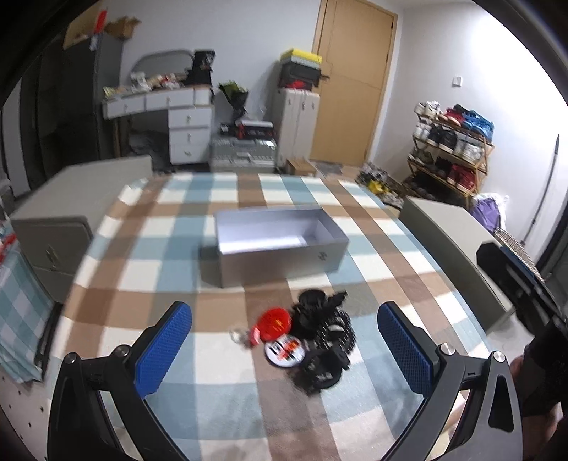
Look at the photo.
The distance between the camera and the spot at pixel (259,62) comes out to 1.51 m.
The distance between the camera and the spot at pixel (278,389) comes out to 0.19 m.
The distance between the camera and the spot at pixel (160,283) comes out to 0.27 m.
The distance between the camera and the spot at pixel (380,157) comes out to 2.25 m.
The distance between the camera and the spot at pixel (198,339) comes out to 0.22 m.
